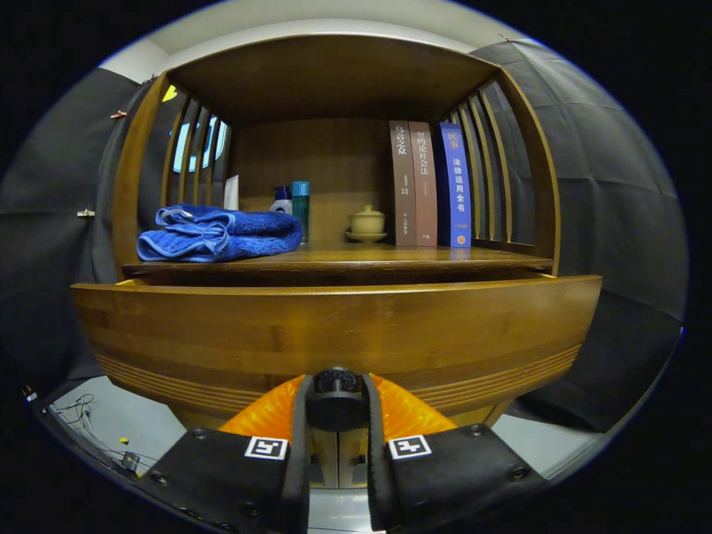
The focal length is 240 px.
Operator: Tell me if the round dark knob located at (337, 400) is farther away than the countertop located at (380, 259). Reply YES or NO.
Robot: NO.
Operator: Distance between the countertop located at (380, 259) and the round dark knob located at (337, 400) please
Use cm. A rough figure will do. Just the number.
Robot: 15
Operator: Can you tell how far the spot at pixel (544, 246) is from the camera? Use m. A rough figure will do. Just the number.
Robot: 0.24
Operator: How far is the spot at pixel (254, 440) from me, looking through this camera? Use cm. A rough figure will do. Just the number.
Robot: 6
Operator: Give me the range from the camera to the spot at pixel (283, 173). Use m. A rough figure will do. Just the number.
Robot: 0.51
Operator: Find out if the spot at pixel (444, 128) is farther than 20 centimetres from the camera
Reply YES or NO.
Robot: YES.
